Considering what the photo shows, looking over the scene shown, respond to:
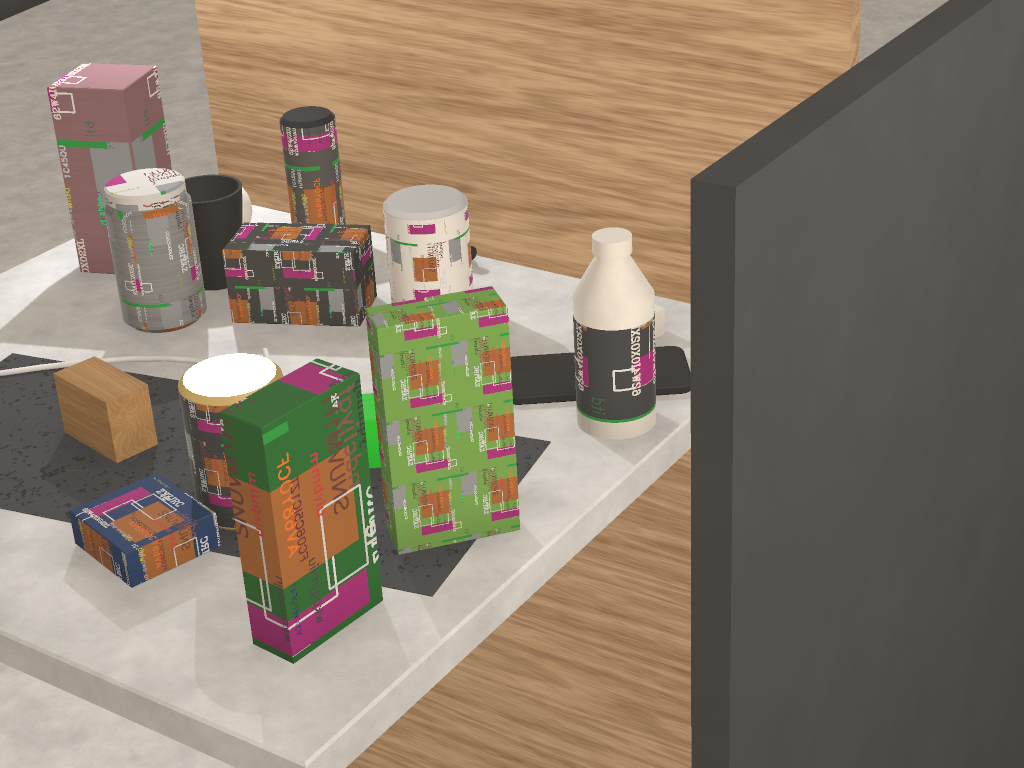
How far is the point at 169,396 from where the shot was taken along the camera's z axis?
1.436 m

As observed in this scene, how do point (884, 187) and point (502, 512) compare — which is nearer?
point (884, 187)

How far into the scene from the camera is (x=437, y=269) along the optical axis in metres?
1.494

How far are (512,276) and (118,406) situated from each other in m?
0.434

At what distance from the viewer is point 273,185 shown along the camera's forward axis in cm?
188.6

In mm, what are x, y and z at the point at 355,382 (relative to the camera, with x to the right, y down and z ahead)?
(-98, -1, 1079)

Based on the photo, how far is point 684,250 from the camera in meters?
1.616

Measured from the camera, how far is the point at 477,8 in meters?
1.632

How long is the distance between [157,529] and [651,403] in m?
0.390

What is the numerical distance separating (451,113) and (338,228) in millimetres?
220

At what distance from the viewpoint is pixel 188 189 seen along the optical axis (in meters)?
1.625

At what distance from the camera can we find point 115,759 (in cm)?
231.1

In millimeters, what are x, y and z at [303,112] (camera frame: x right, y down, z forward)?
(-199, -259, 1647)

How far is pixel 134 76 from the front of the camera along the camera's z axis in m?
1.600

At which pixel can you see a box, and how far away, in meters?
[145,529], 1.200 meters

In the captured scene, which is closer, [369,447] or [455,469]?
[455,469]

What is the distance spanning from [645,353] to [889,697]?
391 mm

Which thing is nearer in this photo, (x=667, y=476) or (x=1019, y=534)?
(x=1019, y=534)
